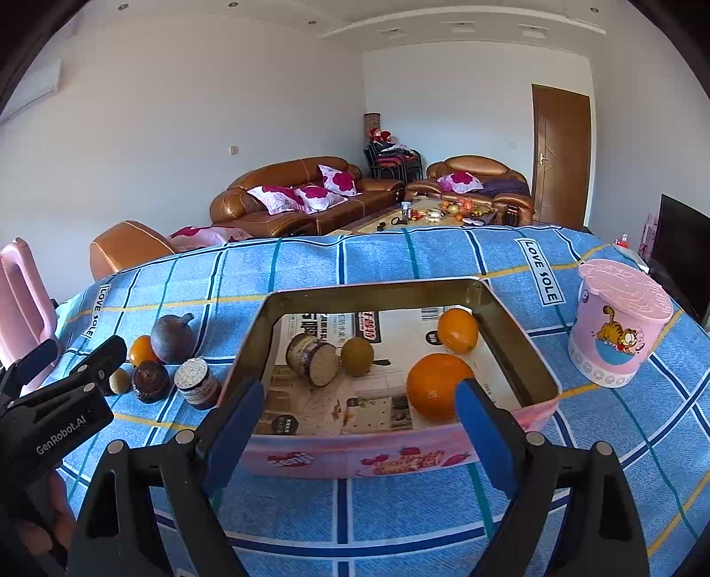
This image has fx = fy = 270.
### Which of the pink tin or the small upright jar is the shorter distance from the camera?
pink tin

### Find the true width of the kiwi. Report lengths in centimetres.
2.6

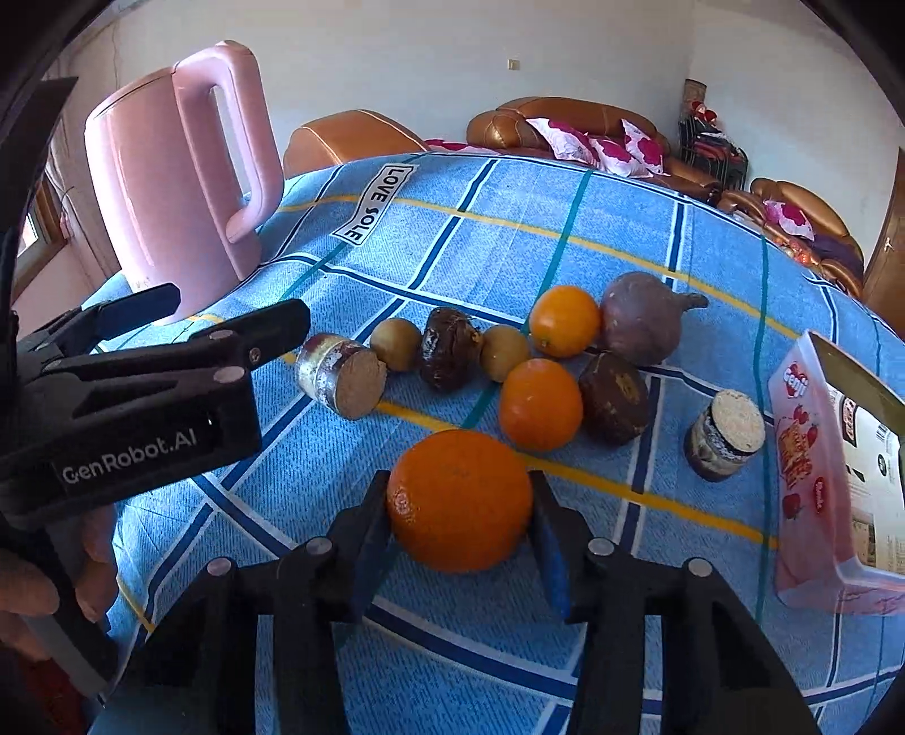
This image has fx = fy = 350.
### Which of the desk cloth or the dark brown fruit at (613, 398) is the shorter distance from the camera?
dark brown fruit

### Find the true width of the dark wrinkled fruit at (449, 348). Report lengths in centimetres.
2.6

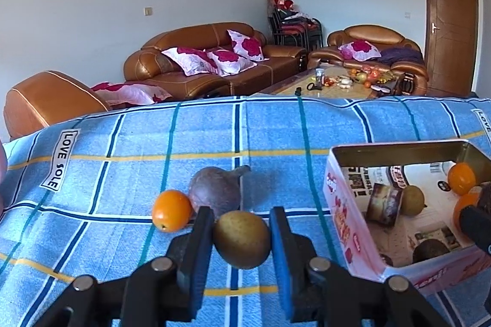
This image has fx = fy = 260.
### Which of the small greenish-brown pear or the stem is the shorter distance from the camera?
small greenish-brown pear

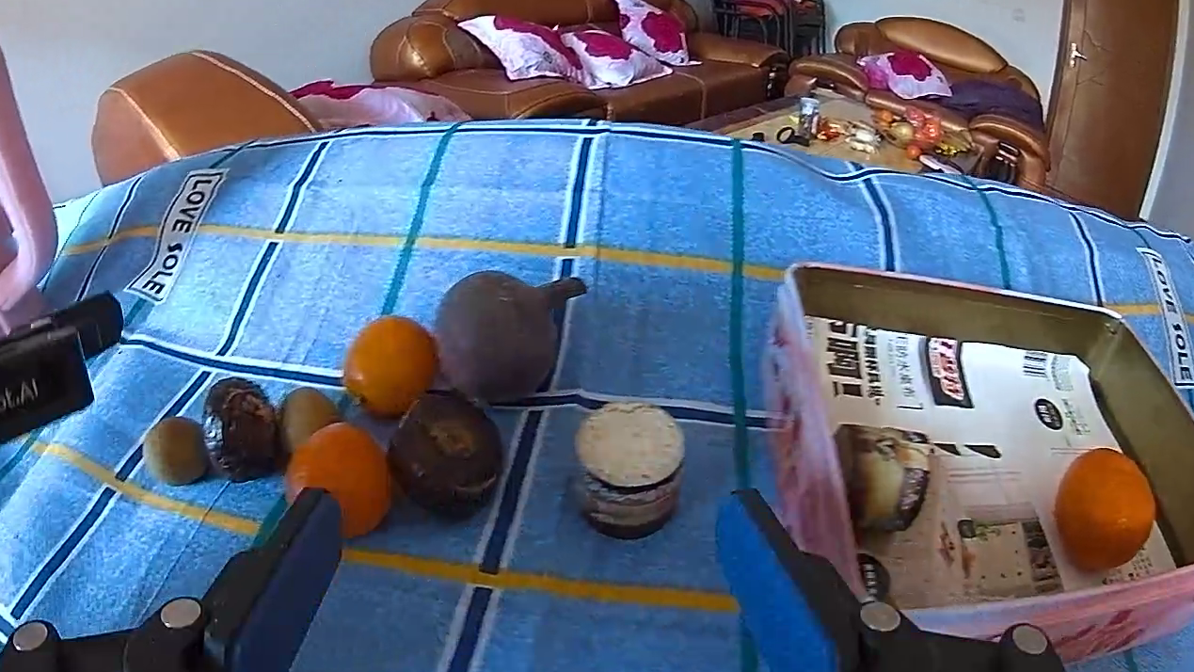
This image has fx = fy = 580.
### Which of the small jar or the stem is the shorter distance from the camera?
small jar

